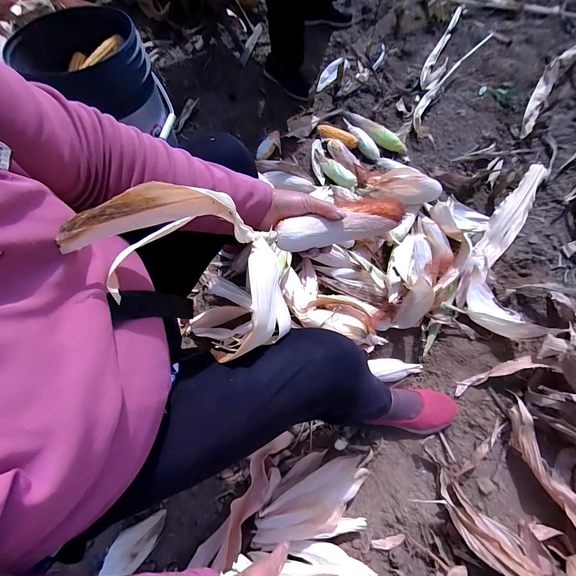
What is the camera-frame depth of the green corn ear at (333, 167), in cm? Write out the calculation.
Opposite edges: (314, 153), (357, 185)
True span across the line of sight ≈ 17.7 cm
Span in the image = √((357 - 314)² + (185 - 153)²) = 54 px
Focal length ≈ 290 px
Depth = focal length × true span / span in the image = 290 × 17.7 / 54 = 95.1 cm
